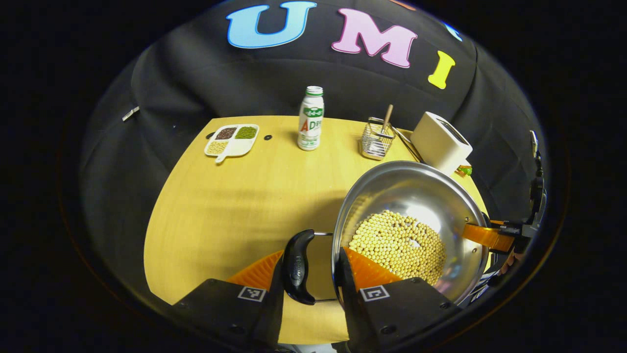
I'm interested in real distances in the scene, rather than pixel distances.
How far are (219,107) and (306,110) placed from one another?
0.44m

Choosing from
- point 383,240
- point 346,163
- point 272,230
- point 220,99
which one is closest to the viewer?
point 383,240

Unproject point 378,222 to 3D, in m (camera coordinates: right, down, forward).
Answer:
(0.092, 0.069, 0.199)

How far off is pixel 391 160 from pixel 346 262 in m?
0.42

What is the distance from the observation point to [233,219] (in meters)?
0.28

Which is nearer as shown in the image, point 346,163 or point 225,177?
point 225,177

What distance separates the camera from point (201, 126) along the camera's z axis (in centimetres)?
55.4

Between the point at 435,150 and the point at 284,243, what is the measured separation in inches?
20.77

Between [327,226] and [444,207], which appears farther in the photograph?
[327,226]

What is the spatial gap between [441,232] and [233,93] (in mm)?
778

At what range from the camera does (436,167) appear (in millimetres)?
392

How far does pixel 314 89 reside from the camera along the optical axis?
0.983 feet

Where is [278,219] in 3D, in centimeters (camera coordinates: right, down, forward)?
(-6.7, 9.1, 29.8)

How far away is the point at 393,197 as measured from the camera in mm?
210

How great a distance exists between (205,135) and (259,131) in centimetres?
20.8

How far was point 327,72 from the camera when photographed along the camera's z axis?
1.518 ft

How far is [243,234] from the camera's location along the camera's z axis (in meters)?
0.27

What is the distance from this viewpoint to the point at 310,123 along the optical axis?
1.184ft

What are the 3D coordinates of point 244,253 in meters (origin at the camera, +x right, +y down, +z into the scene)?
(-0.126, 0.154, 0.241)

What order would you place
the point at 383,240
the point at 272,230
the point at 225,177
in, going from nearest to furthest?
the point at 383,240, the point at 272,230, the point at 225,177

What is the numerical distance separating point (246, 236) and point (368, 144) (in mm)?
402

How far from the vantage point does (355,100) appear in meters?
0.57

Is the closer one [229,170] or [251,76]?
[229,170]
